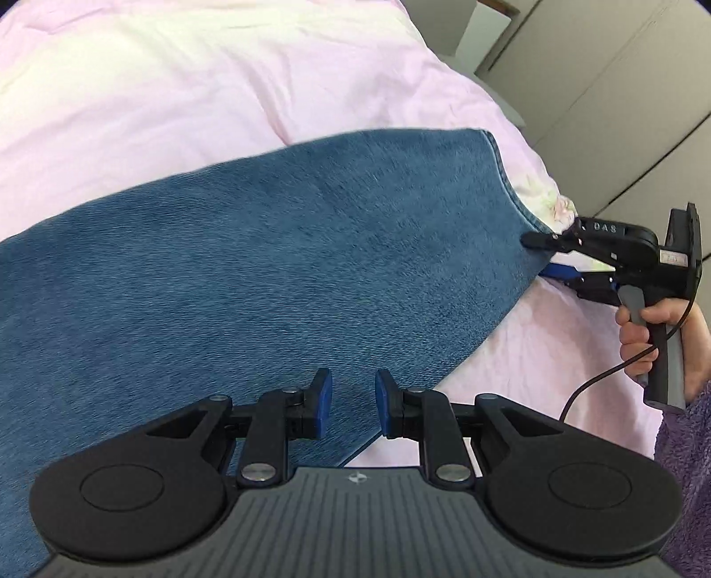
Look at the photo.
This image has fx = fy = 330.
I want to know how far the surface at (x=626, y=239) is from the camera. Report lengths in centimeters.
Somewhere near 20.4 cm.
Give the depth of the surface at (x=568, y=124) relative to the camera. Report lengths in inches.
The surface at (x=568, y=124) sits about 43.5 in away.
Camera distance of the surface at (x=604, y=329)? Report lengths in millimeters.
279 mm.
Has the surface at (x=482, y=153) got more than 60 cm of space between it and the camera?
nope
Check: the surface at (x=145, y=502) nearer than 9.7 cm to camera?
yep
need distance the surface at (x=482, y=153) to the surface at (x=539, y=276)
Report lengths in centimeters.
I'd say 15.4 cm.
